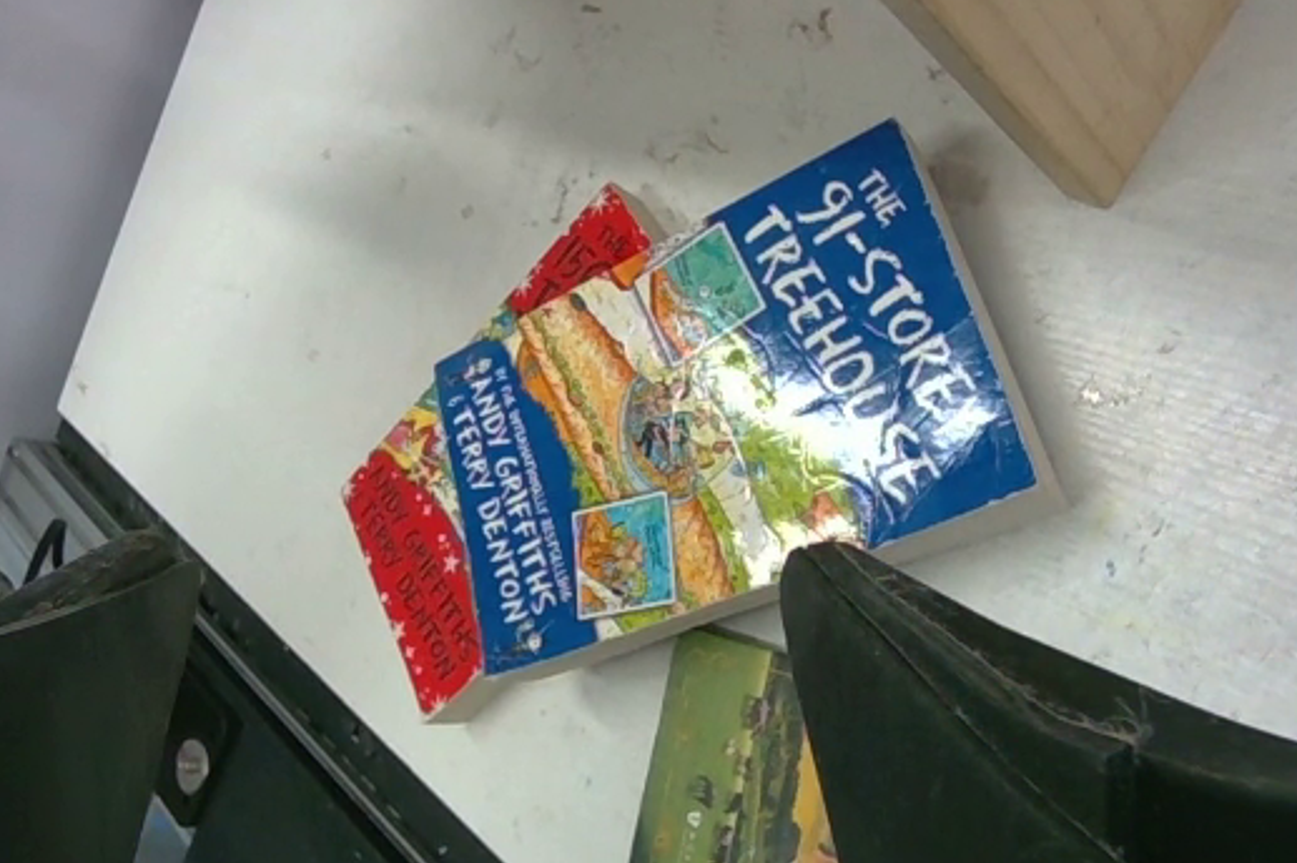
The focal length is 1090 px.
Question: what length is the blue book
Use inches. Format: JSON
Answer: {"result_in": 7.7}

